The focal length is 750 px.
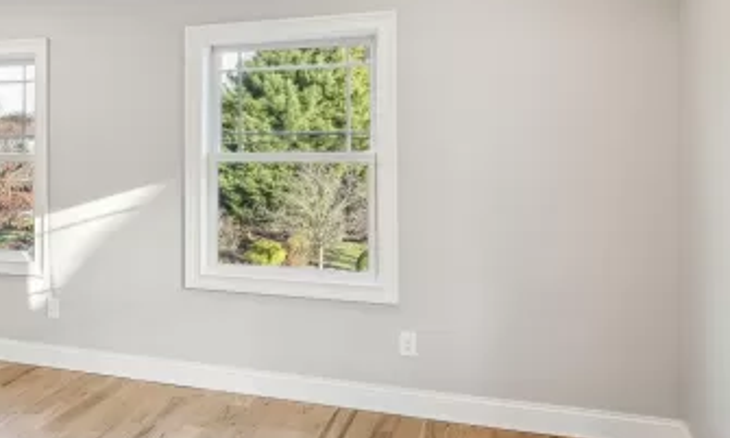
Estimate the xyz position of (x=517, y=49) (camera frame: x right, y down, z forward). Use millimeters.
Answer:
(678, -806, 3718)

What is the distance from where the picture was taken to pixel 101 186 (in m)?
4.21

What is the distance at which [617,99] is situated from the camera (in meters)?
3.66

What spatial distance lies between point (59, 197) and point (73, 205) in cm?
10

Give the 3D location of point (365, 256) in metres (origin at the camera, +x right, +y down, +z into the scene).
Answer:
(-0.03, 0.18, 4.10)

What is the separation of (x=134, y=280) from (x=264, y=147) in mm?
1076

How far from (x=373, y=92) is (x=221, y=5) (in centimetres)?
96

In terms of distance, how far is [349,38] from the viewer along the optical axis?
394 centimetres

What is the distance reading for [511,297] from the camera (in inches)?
151

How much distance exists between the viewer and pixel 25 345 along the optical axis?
439cm

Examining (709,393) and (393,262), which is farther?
(393,262)

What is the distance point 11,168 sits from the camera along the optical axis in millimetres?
4517

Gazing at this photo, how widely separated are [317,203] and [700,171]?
69.0 inches

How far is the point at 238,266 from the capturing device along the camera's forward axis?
13.8 feet

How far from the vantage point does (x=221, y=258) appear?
4.24 metres

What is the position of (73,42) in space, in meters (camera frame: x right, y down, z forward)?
(-1.72, -1.05, 4.16)

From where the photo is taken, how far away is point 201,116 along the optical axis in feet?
13.3

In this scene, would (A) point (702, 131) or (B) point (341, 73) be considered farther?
(B) point (341, 73)

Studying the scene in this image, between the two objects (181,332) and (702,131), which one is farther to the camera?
(181,332)

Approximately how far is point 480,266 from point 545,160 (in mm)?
581

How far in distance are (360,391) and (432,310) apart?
56cm
